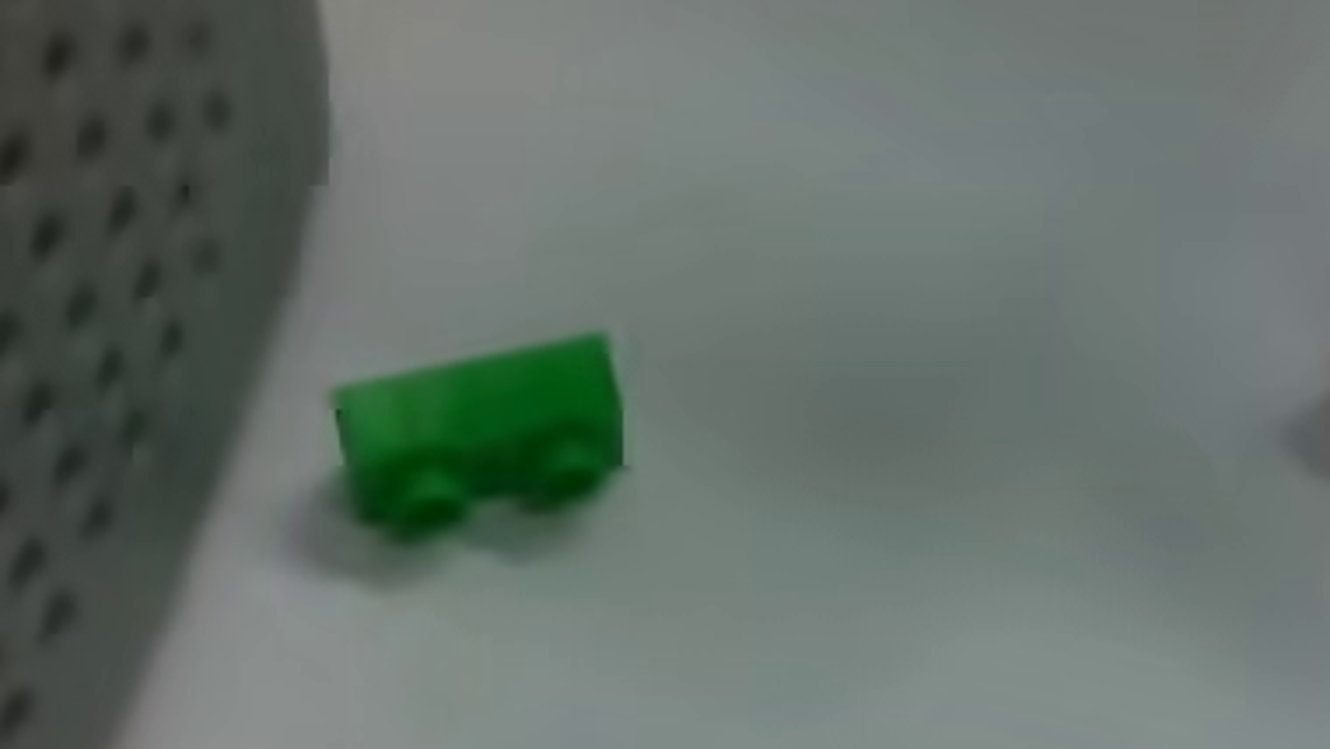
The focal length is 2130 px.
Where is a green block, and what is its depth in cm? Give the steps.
Pixel: (526, 421)
Edges: (349, 469), (620, 414)
Span in the image = √((620 - 349)² + (469 - 414)²) = 277 px
Actual span ≈ 3.0 cm
Depth = focal length × actual span / span in the image = 2130 × 3.0 / 277 = 23.1 cm
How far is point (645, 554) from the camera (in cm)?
24.5
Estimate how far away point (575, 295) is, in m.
0.260
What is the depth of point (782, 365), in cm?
25.6
